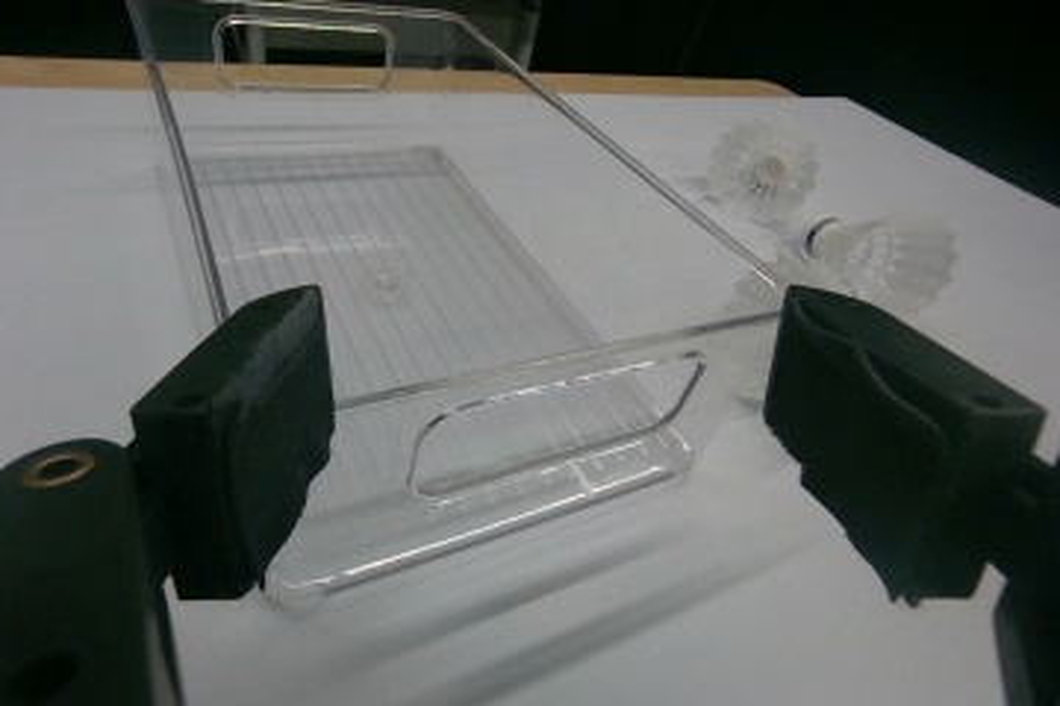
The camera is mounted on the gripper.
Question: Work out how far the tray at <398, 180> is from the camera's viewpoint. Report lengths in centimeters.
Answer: Approximately 35.3 centimeters.

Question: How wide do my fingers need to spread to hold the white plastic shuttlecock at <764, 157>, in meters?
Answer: Somewhere near 0.063 meters.

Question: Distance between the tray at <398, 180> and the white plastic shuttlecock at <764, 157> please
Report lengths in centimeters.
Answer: Approximately 22.9 centimeters.

